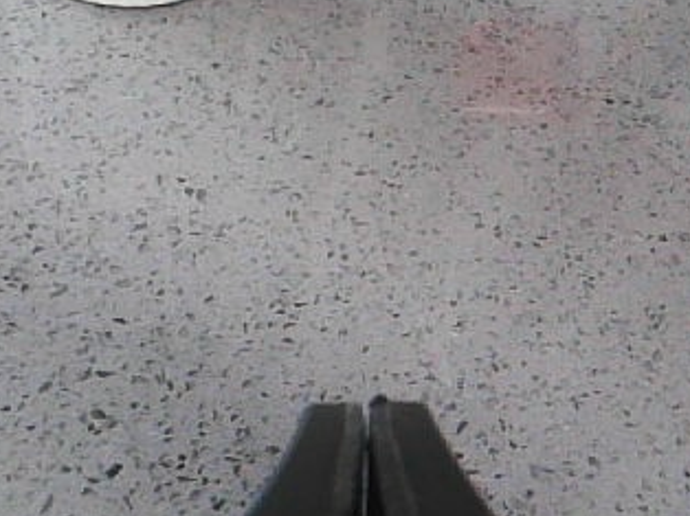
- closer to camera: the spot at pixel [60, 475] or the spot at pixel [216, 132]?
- The spot at pixel [60, 475].
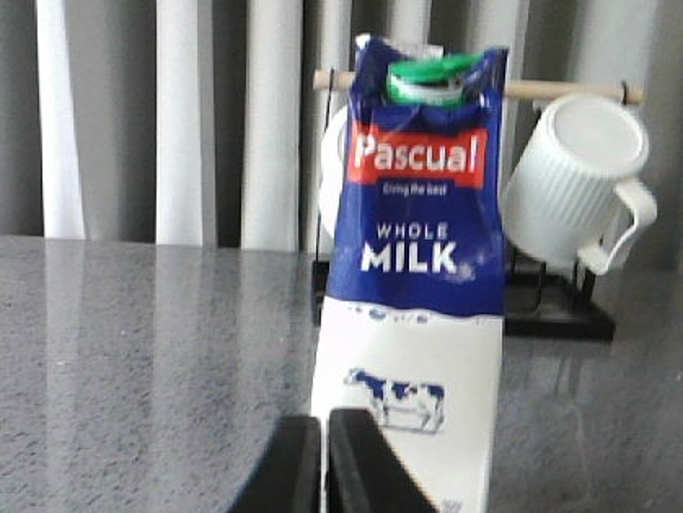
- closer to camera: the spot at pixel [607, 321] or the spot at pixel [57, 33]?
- The spot at pixel [607, 321].
